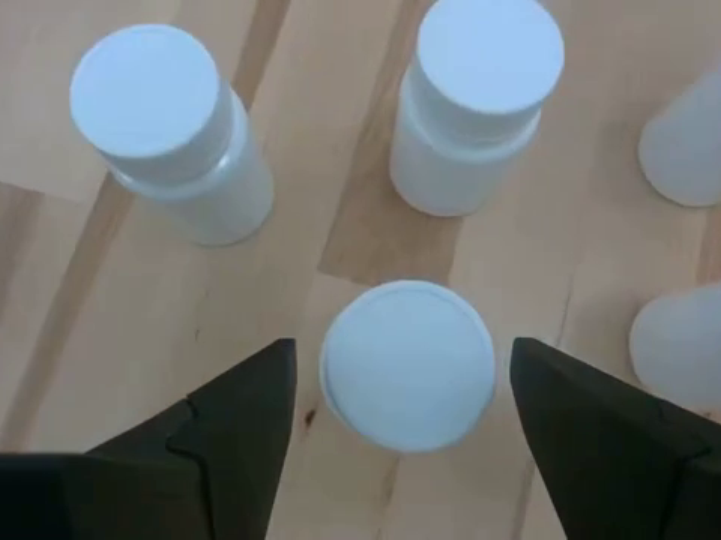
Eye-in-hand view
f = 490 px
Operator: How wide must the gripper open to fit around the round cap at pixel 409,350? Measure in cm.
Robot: 3.5
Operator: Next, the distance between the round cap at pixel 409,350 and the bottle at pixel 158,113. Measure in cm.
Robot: 7.8
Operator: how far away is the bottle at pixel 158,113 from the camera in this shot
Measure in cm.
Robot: 11.2
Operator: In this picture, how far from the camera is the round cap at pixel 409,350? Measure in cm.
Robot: 10.0
